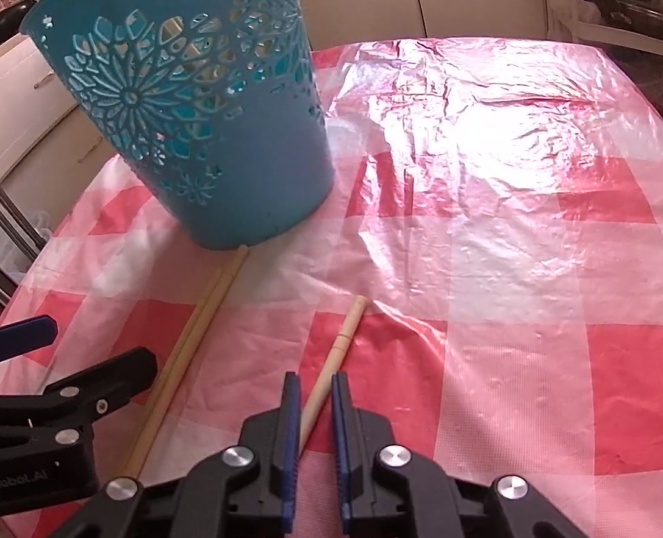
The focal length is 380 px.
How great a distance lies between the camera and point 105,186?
0.305 metres

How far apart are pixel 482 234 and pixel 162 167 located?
0.145 meters

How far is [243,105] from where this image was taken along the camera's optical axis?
138 mm

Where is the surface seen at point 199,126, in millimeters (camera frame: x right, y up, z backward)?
(-52, 58, -136)

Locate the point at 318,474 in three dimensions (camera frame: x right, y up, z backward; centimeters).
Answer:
(-0.4, -6.6, -10.8)

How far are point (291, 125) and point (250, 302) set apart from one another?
82mm

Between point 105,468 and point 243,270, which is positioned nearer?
point 105,468

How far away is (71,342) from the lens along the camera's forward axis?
0.602 ft

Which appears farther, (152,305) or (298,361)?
(152,305)

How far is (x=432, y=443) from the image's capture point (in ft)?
0.347

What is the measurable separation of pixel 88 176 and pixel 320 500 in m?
1.395

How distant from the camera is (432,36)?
3.021 feet

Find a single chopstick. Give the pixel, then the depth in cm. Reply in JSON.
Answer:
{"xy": [340, 340], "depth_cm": 13.9}

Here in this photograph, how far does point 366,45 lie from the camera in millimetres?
356

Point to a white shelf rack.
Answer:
[633, 37]

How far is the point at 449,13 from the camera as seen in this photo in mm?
844

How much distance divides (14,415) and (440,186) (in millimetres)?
205

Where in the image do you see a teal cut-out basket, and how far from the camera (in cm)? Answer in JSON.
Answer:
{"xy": [196, 87], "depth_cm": 12.3}

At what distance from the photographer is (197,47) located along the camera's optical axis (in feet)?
0.368

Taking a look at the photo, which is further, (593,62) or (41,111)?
(41,111)
